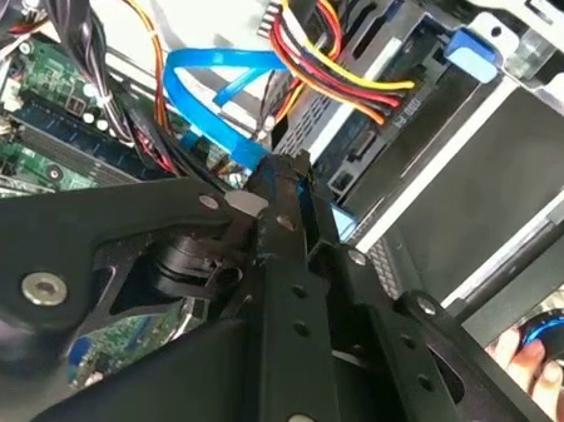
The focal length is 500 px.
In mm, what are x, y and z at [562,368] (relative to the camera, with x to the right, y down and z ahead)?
(221, 125, 400)

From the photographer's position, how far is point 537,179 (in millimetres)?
210

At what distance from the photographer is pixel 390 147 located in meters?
0.184

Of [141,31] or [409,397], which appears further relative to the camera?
[141,31]

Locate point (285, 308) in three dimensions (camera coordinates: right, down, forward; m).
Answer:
(0.000, 0.017, 0.084)

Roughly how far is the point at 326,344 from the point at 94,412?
0.122 ft

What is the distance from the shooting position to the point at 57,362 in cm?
6.8

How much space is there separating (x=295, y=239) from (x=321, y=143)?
7.9 cm

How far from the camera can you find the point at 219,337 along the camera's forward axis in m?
0.080

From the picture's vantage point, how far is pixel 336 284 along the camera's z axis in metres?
0.116

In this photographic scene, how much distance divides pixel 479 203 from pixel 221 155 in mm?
139

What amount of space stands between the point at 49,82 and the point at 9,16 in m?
0.055

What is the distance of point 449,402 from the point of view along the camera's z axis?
8.3cm

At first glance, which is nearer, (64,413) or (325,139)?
(64,413)

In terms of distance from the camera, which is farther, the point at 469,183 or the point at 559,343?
the point at 559,343

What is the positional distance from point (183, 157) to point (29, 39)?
122mm

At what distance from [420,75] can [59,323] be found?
14.2cm

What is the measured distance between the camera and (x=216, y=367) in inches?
2.93

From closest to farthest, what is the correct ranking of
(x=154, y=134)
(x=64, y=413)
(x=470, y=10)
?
1. (x=64, y=413)
2. (x=470, y=10)
3. (x=154, y=134)

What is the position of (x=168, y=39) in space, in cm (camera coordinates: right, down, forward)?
(-7.0, -10.6, 30.4)

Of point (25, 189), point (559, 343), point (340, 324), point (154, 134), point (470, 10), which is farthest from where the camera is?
point (559, 343)

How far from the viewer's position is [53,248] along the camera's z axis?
0.245ft

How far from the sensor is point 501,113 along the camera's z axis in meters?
0.263
